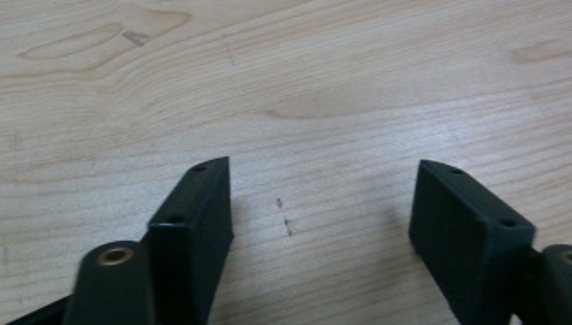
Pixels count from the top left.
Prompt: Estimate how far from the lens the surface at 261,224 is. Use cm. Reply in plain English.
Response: Depth: 11.0 centimetres.

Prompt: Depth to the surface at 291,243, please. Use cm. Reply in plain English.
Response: It's about 10.7 centimetres away.

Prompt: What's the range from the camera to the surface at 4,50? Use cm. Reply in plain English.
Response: About 13.9 centimetres from the camera.

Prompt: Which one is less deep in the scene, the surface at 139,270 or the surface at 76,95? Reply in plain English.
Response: The surface at 139,270 is in front.

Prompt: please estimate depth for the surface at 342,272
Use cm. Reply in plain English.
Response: Around 10.4 centimetres.

